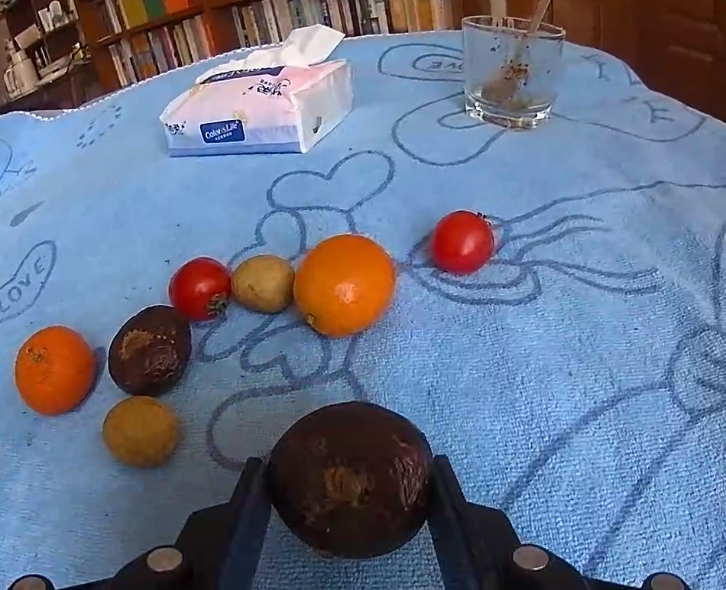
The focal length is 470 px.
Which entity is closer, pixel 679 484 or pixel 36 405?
pixel 679 484

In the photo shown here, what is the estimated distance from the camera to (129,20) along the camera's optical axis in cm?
154.9

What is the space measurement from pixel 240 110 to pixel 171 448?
0.238m

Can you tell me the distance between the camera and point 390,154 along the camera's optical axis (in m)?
0.287

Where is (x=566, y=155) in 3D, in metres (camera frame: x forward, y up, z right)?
(0.270, 0.091, 0.128)

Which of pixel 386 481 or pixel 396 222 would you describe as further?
pixel 396 222

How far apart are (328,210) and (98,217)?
0.177 metres

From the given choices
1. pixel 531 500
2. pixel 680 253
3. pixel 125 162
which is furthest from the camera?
pixel 125 162

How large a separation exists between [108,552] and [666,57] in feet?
4.595

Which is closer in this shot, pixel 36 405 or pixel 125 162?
pixel 36 405

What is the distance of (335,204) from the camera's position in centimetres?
25.6

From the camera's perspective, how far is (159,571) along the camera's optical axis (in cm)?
6.5

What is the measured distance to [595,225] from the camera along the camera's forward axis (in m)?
0.217

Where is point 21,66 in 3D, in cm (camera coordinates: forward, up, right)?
(183.7, 131.5, -181.4)

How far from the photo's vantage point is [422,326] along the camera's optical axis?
0.183 metres

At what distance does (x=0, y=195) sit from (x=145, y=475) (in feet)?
1.494

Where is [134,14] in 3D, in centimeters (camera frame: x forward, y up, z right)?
(152.3, 118.8, -91.4)

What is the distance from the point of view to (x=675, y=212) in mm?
210

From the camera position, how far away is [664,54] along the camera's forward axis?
931mm

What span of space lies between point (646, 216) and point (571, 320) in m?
0.093

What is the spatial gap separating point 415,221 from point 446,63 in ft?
0.885

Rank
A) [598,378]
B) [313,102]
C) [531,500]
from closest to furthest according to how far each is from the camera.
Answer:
1. [531,500]
2. [598,378]
3. [313,102]

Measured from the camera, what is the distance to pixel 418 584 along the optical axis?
112 millimetres
